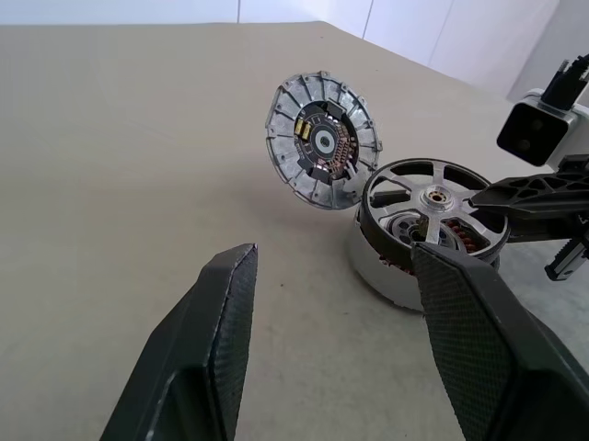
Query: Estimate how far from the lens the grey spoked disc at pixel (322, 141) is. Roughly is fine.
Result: 23 centimetres
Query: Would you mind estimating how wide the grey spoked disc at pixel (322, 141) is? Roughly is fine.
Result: 7 centimetres
